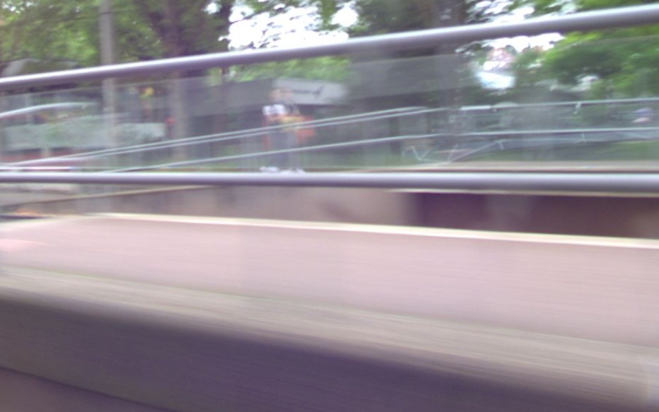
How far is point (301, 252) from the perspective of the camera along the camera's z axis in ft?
14.6

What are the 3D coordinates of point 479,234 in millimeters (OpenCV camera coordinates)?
(2190, 387, 11777)

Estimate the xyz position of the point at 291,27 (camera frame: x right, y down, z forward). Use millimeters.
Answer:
(-2087, -9479, 40585)

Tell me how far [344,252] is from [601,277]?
4.40 ft

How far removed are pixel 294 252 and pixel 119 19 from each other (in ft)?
83.5

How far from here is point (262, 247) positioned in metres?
4.64

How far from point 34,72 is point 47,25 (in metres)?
2.37

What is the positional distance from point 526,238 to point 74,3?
28614 millimetres

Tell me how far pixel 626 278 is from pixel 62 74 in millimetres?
35817

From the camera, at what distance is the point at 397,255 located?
429cm

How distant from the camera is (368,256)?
4.24m

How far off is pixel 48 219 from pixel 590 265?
46.3 feet

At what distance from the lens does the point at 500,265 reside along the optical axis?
3861mm

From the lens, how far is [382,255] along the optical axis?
14.1 ft

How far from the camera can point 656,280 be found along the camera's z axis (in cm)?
357

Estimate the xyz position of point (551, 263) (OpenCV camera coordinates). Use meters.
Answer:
(1.06, 0.27, 3.91)

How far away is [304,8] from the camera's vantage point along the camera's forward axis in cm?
3807

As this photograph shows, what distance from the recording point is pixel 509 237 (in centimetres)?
1154
